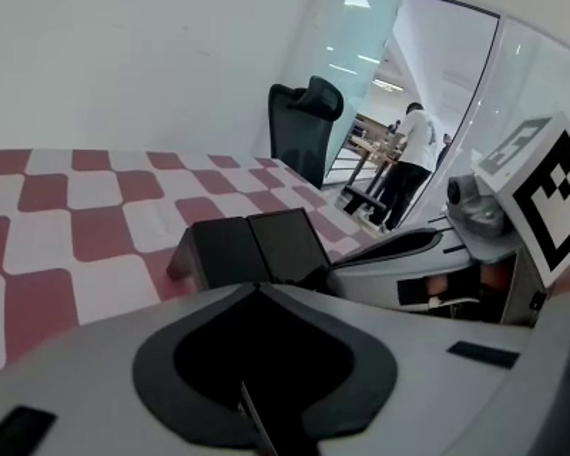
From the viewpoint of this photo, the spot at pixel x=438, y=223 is 164 millimetres away.
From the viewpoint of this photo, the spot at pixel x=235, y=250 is 144 millimetres away.
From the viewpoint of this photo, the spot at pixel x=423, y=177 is 2030 millimetres away.
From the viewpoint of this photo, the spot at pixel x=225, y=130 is 1061 millimetres away.
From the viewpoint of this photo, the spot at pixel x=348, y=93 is 1561 millimetres away.
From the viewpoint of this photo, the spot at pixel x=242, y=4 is 626 millimetres away.
